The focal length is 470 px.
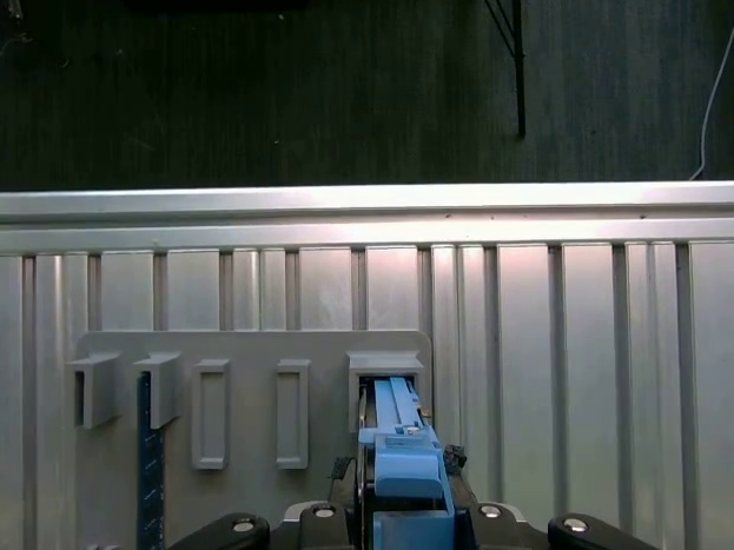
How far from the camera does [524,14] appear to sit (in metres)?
1.13

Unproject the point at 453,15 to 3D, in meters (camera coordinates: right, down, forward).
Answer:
(0.206, -0.622, 1.120)

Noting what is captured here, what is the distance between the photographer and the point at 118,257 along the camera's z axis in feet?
0.91

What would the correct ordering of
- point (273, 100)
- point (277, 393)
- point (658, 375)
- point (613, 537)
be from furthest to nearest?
point (273, 100) > point (658, 375) > point (277, 393) > point (613, 537)

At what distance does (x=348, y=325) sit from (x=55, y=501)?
201 mm

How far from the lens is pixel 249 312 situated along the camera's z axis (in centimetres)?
27.6

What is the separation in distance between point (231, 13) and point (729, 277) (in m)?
1.17

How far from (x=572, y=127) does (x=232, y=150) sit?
0.81m

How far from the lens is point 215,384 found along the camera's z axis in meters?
0.26

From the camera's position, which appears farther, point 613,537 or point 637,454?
point 637,454

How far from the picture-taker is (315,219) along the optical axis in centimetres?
28.1

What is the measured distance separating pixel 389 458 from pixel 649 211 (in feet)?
0.82

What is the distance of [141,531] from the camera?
0.791 ft

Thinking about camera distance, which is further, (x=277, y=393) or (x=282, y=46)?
(x=282, y=46)

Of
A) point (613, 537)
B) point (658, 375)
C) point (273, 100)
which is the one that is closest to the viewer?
point (613, 537)

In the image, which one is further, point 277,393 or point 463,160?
point 463,160

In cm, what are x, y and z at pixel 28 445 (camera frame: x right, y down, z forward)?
(-20.0, 10.1, 27.1)

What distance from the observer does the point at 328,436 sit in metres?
0.27

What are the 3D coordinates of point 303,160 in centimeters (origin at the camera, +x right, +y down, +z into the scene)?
(-14.9, -26.8, 109.9)

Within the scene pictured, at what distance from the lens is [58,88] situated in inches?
43.37

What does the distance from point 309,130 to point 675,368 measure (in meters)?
0.97

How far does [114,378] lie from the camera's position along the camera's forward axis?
26.4 cm

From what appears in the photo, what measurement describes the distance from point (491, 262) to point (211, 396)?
0.18 m
